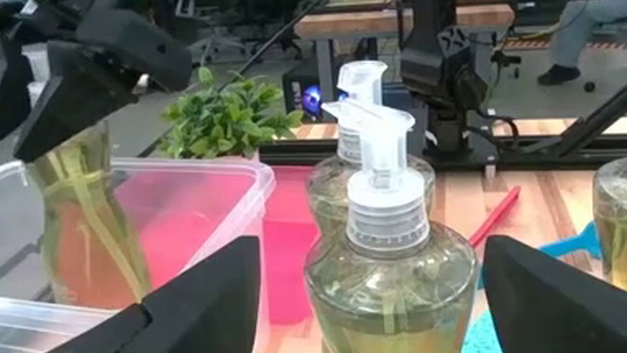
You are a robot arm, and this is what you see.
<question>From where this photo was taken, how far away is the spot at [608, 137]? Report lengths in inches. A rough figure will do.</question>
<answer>27 inches.</answer>
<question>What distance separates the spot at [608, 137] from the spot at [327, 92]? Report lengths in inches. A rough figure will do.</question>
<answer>53 inches</answer>
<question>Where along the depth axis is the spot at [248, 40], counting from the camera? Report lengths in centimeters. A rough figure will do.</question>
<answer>The depth is 447 centimeters.</answer>
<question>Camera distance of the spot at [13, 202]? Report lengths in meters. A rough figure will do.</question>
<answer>Its depth is about 0.45 meters.</answer>
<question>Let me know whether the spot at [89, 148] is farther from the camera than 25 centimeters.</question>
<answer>Yes</answer>
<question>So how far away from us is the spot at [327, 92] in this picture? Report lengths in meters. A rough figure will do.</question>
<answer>That's 1.97 meters.</answer>
